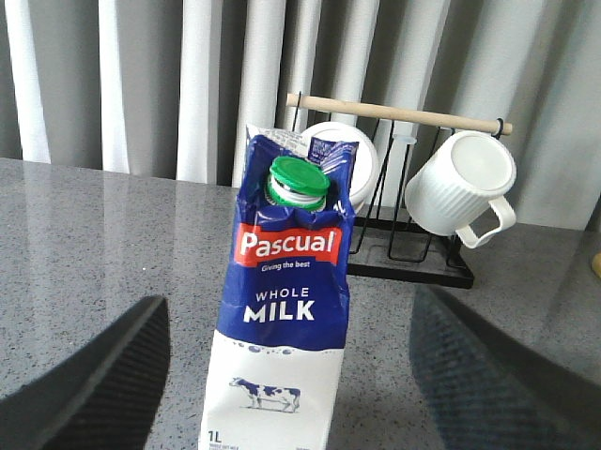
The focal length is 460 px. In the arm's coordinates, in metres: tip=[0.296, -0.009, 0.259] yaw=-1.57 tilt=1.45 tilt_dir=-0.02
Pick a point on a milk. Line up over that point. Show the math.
Milk: at (286, 308)
Where the gripper would land: below the picture
Gap right in the picture ≈ 0.006 m
Gap up in the picture ≈ 0.091 m
Picture right, in the arm's axes = (cos(yaw), sin(yaw)) = (cos(-1.57), sin(-1.57)) = (0.001, -1.000)
Picture up, in the arm's axes = (-sin(yaw), cos(yaw)) = (1.000, 0.001)
Move = gap right * picture right + gap up * picture up = 0.006 * (0.001, -1.000) + 0.091 * (1.000, 0.001) = (0.091, -0.006) m
Goal = tip + move = (0.296, -0.009) + (0.091, -0.006) = (0.387, -0.015) m
Distance to move = sqrt(0.091^2 + (-0.006)^2) = 0.091 m
Lined up already (within 0.02 m)? 0.091 >= 0.02, so no
